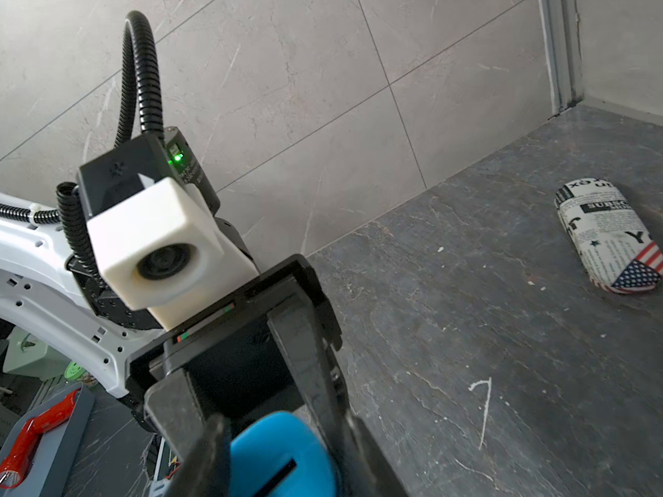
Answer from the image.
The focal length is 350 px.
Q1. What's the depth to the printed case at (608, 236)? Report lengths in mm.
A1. The depth is 370 mm.

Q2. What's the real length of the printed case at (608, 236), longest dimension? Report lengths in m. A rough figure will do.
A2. close to 0.15 m

